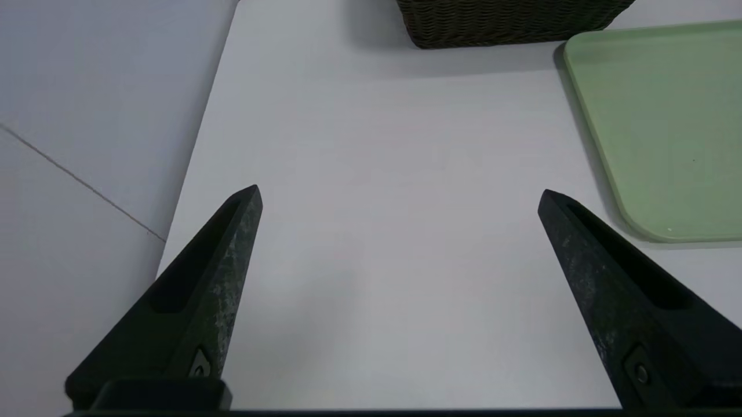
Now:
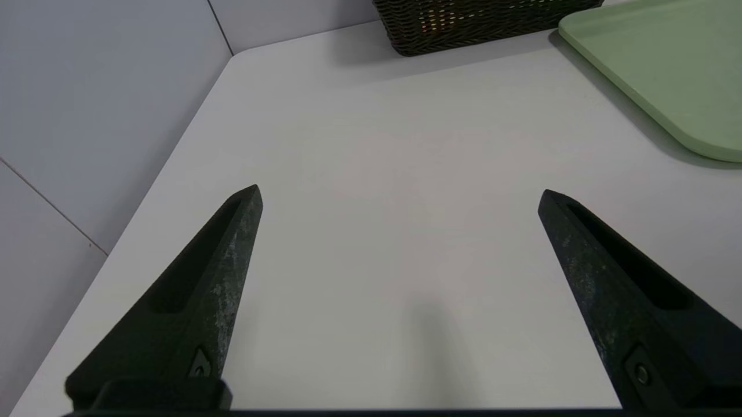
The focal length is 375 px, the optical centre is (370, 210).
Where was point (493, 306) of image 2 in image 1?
[464, 330]
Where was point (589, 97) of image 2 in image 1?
[571, 142]
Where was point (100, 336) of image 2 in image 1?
hidden
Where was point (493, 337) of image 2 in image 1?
[461, 353]
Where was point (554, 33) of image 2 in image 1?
[559, 50]
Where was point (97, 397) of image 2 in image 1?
on the gripper
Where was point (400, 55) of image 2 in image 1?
[415, 46]
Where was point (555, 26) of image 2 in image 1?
[563, 40]
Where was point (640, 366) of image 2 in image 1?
on the gripper
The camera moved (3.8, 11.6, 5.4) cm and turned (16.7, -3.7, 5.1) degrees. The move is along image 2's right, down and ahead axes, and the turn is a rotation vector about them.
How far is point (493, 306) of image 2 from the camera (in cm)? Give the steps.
Same point in image 1: (464, 330)
Lens distortion: small
Corrected for the turn = (464, 330) rotated by (-16.7, 3.7, -5.1) degrees = (525, 459)
Shift in y = 459 - 306 = 153 px
Pixels from centre = 459 - 210 = 249 px
Depth = (focal length * move down - pixels from centre * move ahead) / shift = (375 * 11.6 - 249 * 5.4) / 153 = (4350 - 1344.6) / 153 = 3005.4 / 153 = 19.6 cm
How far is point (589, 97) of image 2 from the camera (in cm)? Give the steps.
Same point in image 1: (571, 142)
Lens distortion: small
Corrected for the turn = (571, 142) rotated by (-16.7, 3.7, -5.1) degrees = (597, 233)
Shift in y = 233 - 97 = 136 px
Pixels from centre = 233 - 210 = 23 px
Depth = (focal length * move down - pixels from centre * move ahead) / shift = (375 * 11.6 - 23 * 5.4) / 136 = (4350 - 124.2) / 136 = 4225.8 / 136 = 31.1 cm
